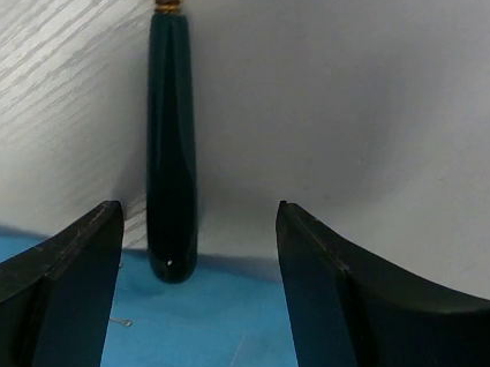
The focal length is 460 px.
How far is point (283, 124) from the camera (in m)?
0.14
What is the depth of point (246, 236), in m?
0.16
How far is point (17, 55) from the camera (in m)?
0.13
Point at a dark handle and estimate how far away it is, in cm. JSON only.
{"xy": [172, 163], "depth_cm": 13.7}
